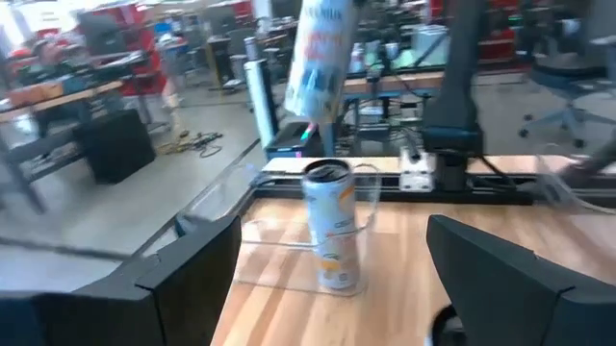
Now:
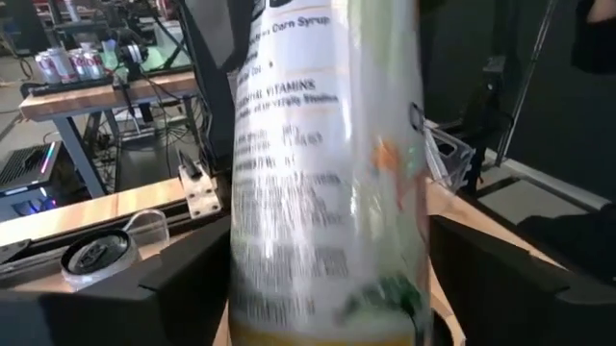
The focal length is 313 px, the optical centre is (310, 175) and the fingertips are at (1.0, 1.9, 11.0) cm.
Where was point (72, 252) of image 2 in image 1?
[311, 167]
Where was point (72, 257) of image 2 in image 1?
[311, 170]
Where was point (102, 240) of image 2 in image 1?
[331, 166]
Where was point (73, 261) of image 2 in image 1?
[310, 173]
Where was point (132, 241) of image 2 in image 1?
[351, 173]
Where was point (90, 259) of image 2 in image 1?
[321, 174]
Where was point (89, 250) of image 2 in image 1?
[322, 169]
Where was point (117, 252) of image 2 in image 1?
[339, 175]
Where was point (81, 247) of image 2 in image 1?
[317, 167]
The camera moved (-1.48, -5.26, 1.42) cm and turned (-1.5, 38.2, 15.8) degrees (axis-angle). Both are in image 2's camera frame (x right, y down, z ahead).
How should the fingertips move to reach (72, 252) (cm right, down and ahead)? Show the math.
Same point in image 1: (311, 167)
Lens distortion: small
Without the rotation = (311, 167) rotated by (1.5, -38.2, -15.8) degrees = (64, 190)
Shift in y = 190 - 252 = -62 px
Pixels from centre = 190 - 175 = 15 px
Depth = (focal length × move down - pixels from centre × move ahead) / shift = (313 × (-5.26) - 15 × 1.42) / (-62) = (-1646.38 - 21.3) / (-62) = -1667.68 / (-62) = 26.9 cm
Right of the camera ≈ -20.7 cm
Down from the camera ≈ 6.7 cm
Offset = (right, down, depth) - fingertips = (-20.7, 6.7, 26.9) - (1.0, 1.9, 11.0) = (-21.7, 4.8, 15.9) cm
Between the fingers? no
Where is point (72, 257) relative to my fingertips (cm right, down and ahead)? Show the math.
Same point in image 1: (311, 170)
Lens distortion: small
Without the rotation = (311, 170) rotated by (1.5, -38.2, -15.8) degrees = (65, 194)
Shift in y = 194 - 257 = -63 px
Pixels from centre = 194 - 175 = 19 px
Depth = (focal length × move down - pixels from centre × move ahead) / shift = (313 × (-5.26) - 19 × 1.42) / (-63) = (-1646.38 - 26.98) / (-63) = -1673.36 / (-63) = 26.6 cm
Right of the camera ≈ -20.5 cm
Down from the camera ≈ 7.1 cm
Offset = (right, down, depth) - fingertips = (-20.5, 7.1, 26.6) - (1.0, 1.9, 11.0) = (-21.5, 5.2, 15.6) cm
Between the fingers? no
